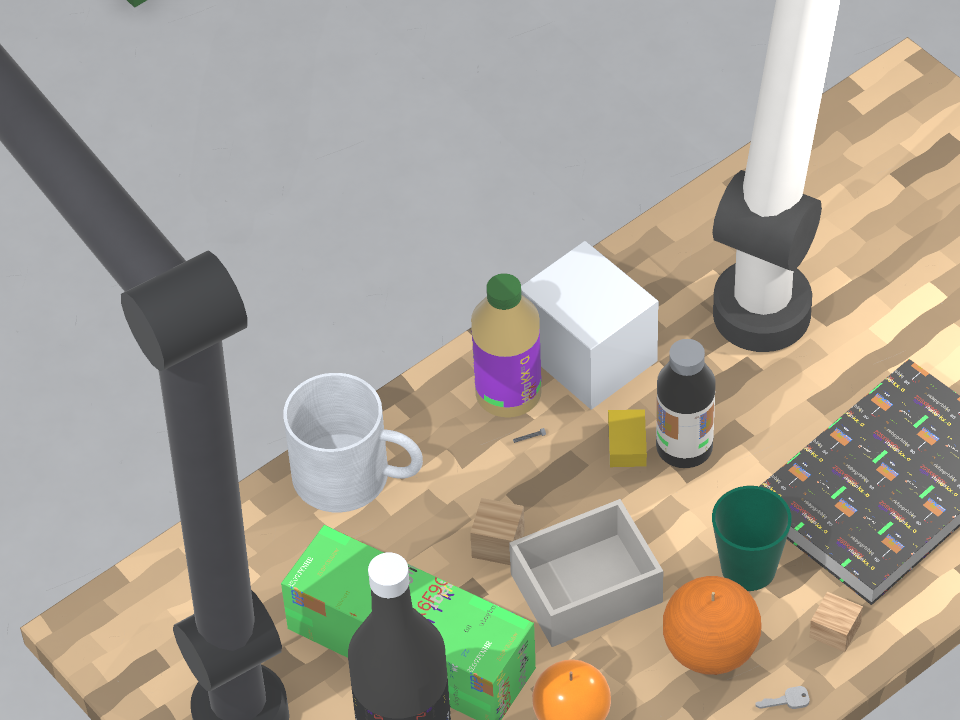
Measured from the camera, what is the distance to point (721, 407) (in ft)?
9.345

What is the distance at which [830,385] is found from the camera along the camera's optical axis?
2.859 m

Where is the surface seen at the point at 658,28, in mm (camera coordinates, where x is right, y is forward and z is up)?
(235, 4202, 436)

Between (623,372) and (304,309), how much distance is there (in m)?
1.135

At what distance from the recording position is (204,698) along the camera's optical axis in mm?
2638

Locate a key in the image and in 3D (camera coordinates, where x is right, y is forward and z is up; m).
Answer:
[788, 699], at (0.257, 2.655, -0.282)

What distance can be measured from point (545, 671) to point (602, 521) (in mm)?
170

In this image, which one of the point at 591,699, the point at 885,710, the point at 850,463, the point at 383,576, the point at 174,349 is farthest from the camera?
the point at 885,710

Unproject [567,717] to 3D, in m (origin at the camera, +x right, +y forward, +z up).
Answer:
(0.071, 2.602, -0.292)

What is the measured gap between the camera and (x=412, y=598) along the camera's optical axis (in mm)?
2648

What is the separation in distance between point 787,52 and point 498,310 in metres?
0.335

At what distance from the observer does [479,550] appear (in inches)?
108.11

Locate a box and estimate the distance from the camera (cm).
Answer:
(593, 324), 279.9 cm

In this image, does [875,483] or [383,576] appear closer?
[383,576]

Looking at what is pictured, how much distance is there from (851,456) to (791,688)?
0.766ft

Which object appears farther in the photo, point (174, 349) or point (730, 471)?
point (730, 471)

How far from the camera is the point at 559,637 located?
8.833 ft

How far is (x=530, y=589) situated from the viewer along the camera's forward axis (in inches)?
106.16

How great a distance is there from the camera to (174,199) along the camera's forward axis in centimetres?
404.7
